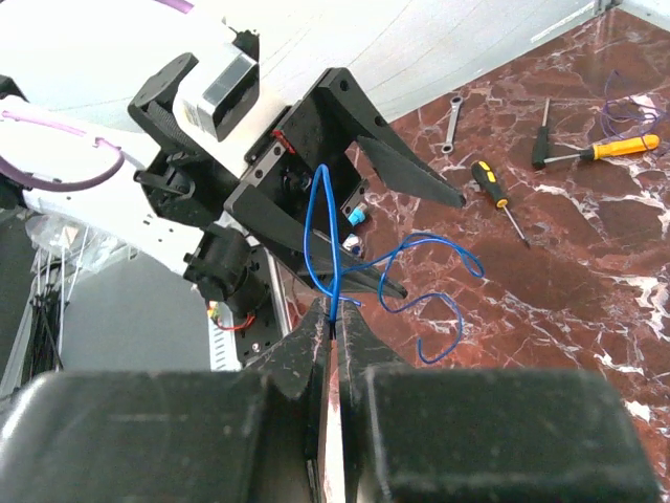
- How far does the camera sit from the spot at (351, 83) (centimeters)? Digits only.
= 25.8
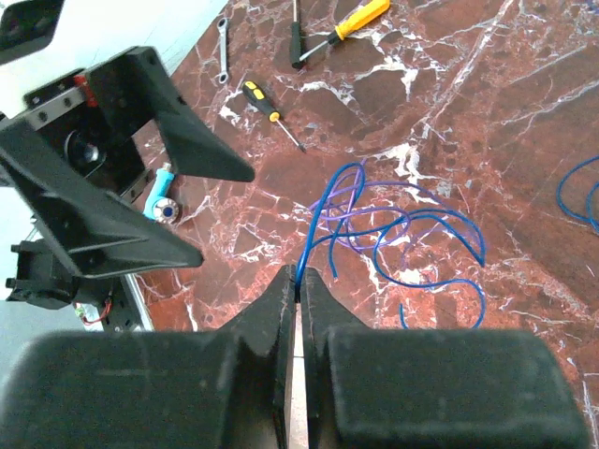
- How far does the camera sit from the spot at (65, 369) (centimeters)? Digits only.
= 3.3
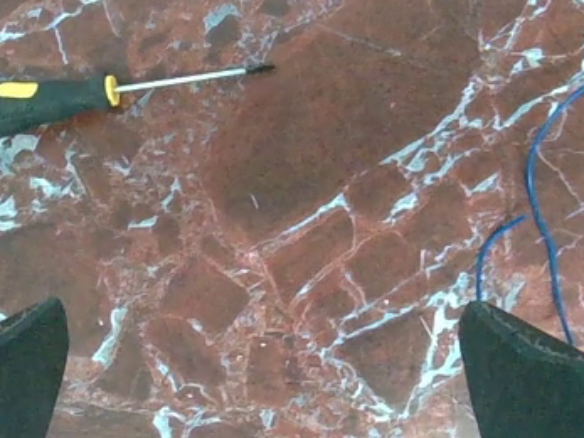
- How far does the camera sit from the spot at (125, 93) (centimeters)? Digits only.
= 31.3
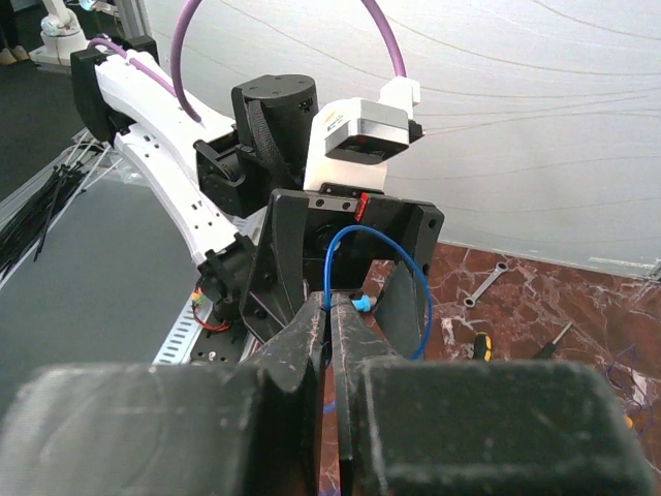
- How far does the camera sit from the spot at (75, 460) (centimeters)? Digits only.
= 3.0
